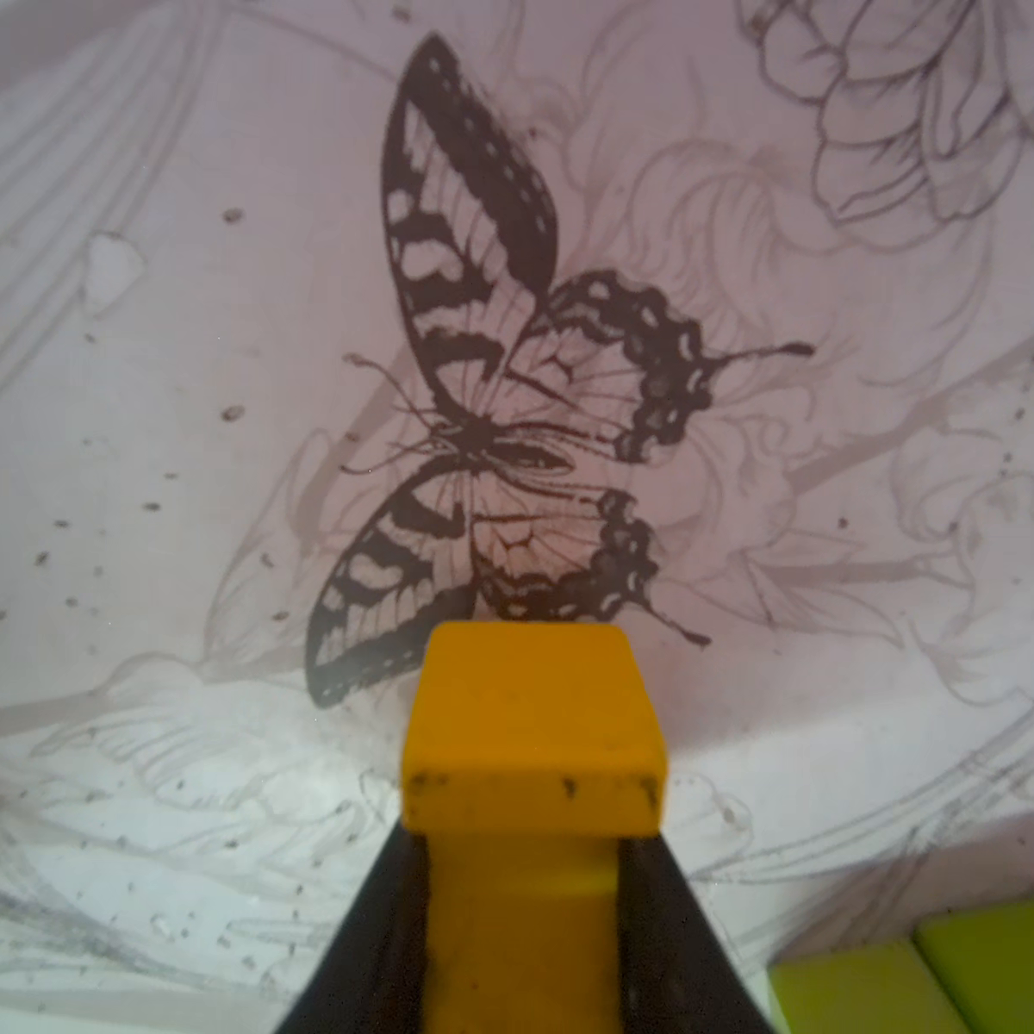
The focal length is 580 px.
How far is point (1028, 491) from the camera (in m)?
0.092
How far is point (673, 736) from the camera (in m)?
0.103
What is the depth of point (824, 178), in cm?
7.9
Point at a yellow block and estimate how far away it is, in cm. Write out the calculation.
Pixel: (537, 748)
Edges: (409, 828), (657, 828)
Apparent size = 657 - 409 = 248 px
Physical size ~ 3.2 cm
Distance from the camera = focal length * physical size / apparent size = 580 * 3.2 / 248 = 7.5 cm
